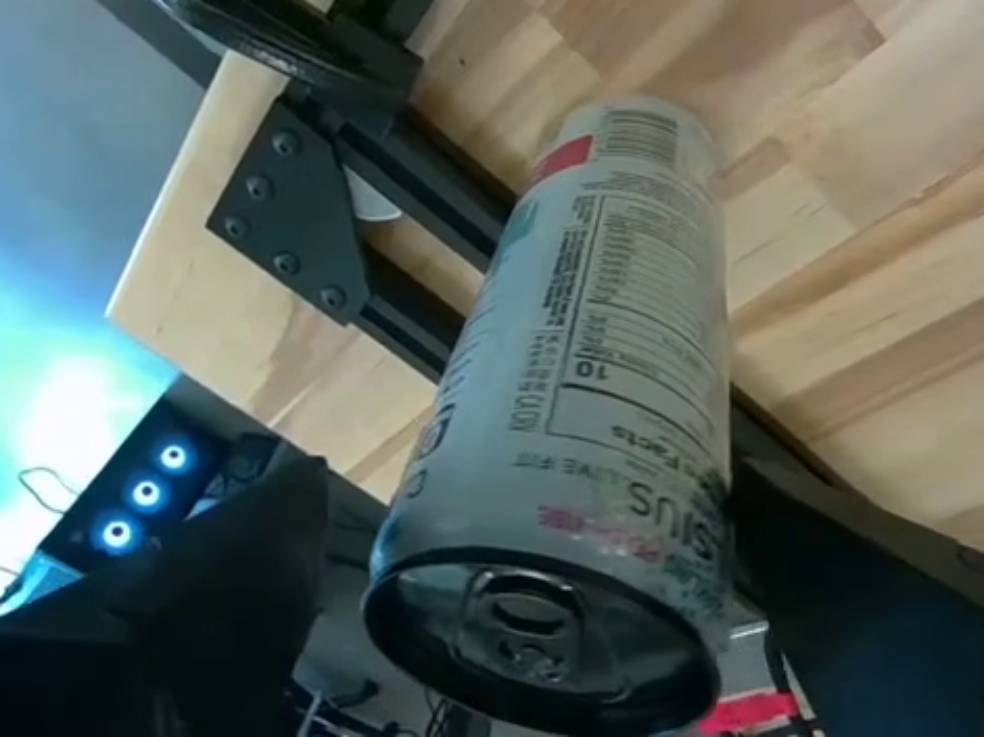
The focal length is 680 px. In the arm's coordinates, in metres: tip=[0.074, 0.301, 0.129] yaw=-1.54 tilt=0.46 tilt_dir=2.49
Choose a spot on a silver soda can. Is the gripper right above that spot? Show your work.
Silver soda can: pixel (602, 383)
Going straight down, the gripper lands at: (534, 486)
Error right in the image ≈ 0.007 m
Error up in the image ≈ 0.013 m
Image right, in the arm's axes = (cos(yaw), sin(yaw)) = (cos(-1.54), sin(-1.54)) = (0.031, -1.000)
Image up, in the arm's axes = (-sin(yaw), cos(yaw)) = (1.000, 0.031)
Move = error right × image right + error up × image up = 0.007 × (0.031, -1.000) + 0.013 × (1.000, 0.031) = (0.013, -0.007) m
Target = tip + move = (0.074, 0.301) + (0.013, -0.007) = (0.087, 0.294) m
Distance to move = √(0.013² + (-0.007)²) = 0.015 m
Lined up (within 0.02 m)? 0.015 < 0.02, so yes
